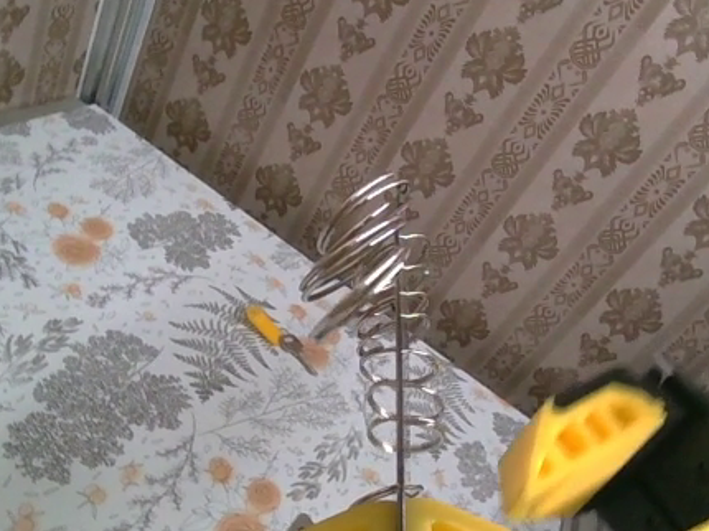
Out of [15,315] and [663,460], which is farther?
[15,315]

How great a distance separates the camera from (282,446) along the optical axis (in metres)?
0.54

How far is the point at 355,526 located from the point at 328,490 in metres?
0.47

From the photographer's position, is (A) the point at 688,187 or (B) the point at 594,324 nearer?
(A) the point at 688,187

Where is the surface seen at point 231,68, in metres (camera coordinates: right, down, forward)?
(-0.144, -0.231, 0.773)

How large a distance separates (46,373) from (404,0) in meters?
0.49

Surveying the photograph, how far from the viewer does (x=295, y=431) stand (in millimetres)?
561

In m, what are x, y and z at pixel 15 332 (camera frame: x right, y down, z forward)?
(-0.262, 0.052, 0.506)

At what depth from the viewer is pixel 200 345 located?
1.919ft

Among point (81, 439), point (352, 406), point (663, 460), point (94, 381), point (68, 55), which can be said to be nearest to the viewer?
point (663, 460)

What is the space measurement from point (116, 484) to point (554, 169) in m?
0.51

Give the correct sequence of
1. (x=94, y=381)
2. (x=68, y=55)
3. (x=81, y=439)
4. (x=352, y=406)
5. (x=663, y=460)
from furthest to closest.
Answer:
(x=68, y=55) → (x=352, y=406) → (x=94, y=381) → (x=81, y=439) → (x=663, y=460)

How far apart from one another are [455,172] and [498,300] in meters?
0.16

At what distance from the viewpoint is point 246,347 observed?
2.001 feet

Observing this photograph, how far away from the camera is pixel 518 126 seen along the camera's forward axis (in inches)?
26.42

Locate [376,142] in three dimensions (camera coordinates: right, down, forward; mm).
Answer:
(26, -139, 738)

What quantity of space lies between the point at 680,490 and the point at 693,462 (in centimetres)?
1.1

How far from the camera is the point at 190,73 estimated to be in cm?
79.7

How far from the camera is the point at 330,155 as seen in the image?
766 mm

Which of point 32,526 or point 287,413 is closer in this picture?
point 32,526

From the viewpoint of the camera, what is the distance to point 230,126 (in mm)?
805

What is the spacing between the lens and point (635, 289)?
0.69 metres

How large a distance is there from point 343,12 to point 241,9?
0.408ft
